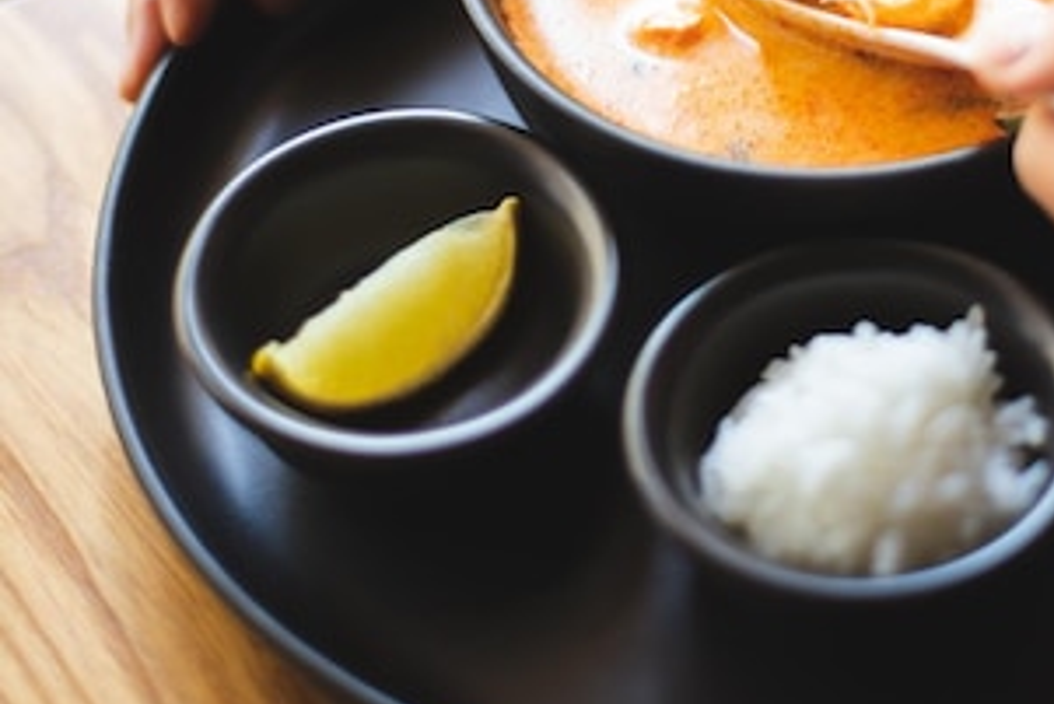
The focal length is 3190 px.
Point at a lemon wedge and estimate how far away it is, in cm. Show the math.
Location: (400, 316)
Opposite edges: (285, 394), (516, 239)
Span in the image = √((516 − 285)² + (394 − 239)²) = 278 px
True span ≈ 5.8 cm
Distance from the camera = focal length × true span ÷ span in the image = 3190 × 5.8 ÷ 278 = 66.6 cm
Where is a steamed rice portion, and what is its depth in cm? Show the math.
Location: (877, 450)
Opposite edges: (702, 485), (1045, 418)
Span in the image = √((1045 − 702)² + (485 − 418)²) = 349 px
True span ≈ 6.9 cm
Distance from the camera = focal length × true span ÷ span in the image = 3190 × 6.9 ÷ 349 = 63.1 cm
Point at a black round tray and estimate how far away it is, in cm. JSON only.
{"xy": [579, 548], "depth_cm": 65.3}
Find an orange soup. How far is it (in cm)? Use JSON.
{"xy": [772, 71], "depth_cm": 73.0}
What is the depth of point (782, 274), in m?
0.658
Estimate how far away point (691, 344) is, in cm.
64.7
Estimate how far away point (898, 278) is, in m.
0.660
